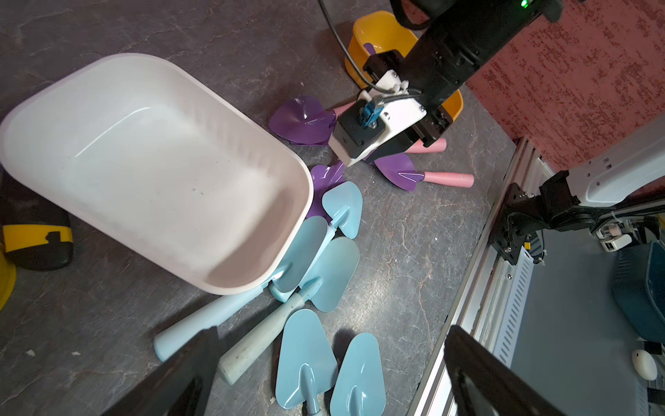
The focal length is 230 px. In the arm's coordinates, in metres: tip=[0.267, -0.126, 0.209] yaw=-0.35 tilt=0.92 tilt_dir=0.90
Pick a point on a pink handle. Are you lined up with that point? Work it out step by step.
Pink handle: at (444, 178)
Where the gripper would land if lowered vertically: (265, 319)
Gap right in the picture ~ 0.310 m
Gap up in the picture ~ 0.223 m
Picture right, in the arm's axes = (cos(yaw), sin(yaw)) = (cos(-0.35), sin(-0.35)) = (0.939, -0.343)
Picture up, in the arm's axes = (-sin(yaw), cos(yaw)) = (0.343, 0.939)
Move = gap right * picture right + gap up * picture up = 0.310 * (0.939, -0.343) + 0.223 * (0.343, 0.939) = (0.368, 0.103) m
Goal = tip + move = (0.267, -0.126) + (0.368, 0.103) = (0.635, -0.023) m
Length of the move = sqrt(0.368**2 + 0.103**2) = 0.382 m
Lined up (within 0.02 m)? 0.382 >= 0.02, so no
